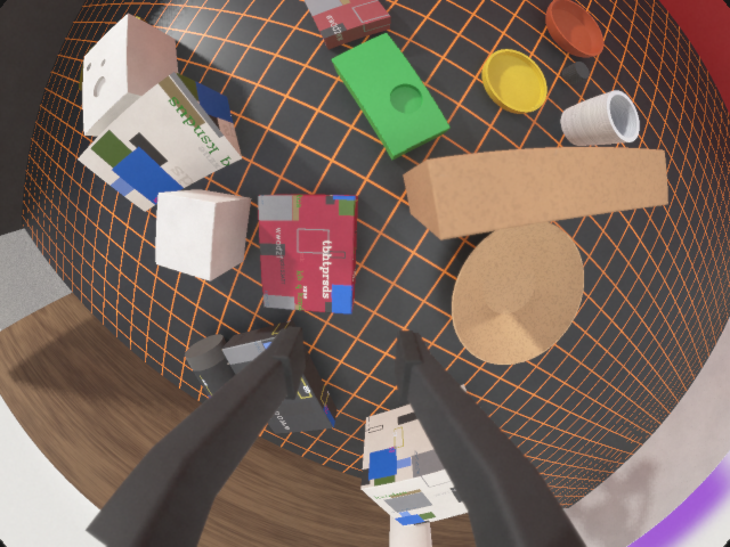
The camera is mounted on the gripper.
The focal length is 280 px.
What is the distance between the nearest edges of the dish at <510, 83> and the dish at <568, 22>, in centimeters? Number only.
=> 5
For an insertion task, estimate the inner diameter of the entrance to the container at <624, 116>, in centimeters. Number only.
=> 3
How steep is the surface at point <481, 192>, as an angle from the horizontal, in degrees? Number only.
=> 0
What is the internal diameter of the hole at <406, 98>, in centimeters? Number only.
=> 2
